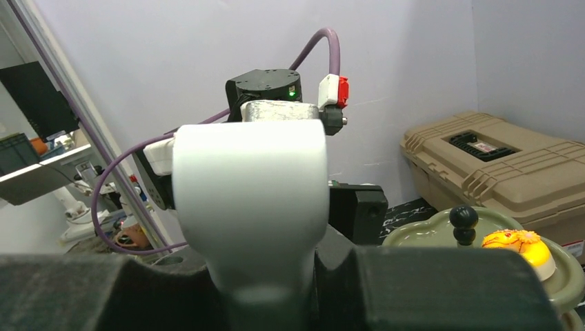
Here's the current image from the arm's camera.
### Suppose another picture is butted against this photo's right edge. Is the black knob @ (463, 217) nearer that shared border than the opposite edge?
Yes.

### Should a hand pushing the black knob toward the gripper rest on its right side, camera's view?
Yes.

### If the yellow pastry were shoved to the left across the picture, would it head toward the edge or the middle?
The middle.

